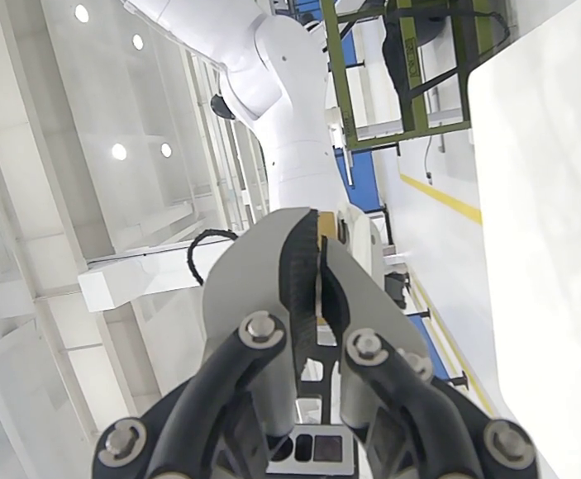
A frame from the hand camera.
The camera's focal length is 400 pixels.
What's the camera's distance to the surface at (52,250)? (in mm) The depth is 3778 mm.
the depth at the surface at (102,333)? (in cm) 395.9 cm or so.
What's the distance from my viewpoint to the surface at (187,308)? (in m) Its depth is about 5.515 m.
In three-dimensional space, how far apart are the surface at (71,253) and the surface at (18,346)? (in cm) It's about 89.6 cm.
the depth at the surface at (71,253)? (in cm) Estimated at 378.4 cm.
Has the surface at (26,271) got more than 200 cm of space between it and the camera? yes
